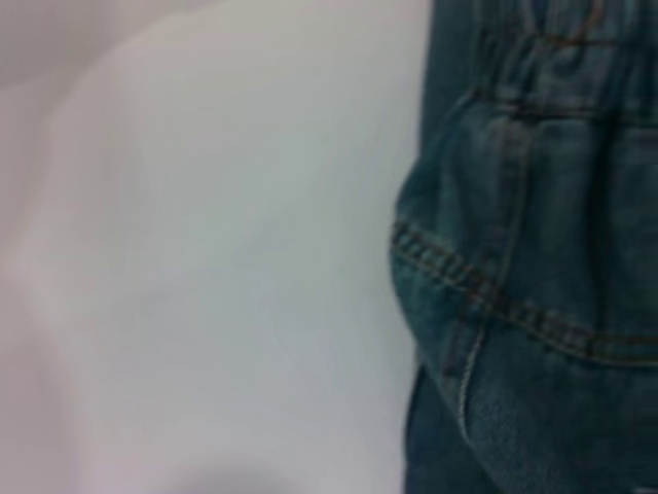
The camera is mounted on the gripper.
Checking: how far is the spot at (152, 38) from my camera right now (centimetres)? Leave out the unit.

35.2

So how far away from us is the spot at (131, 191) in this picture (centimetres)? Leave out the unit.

31.1

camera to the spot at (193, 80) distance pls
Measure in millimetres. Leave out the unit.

333

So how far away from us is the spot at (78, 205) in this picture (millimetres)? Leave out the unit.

315

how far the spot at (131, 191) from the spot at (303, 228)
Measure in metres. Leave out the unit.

0.094

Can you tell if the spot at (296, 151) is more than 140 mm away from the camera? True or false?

True

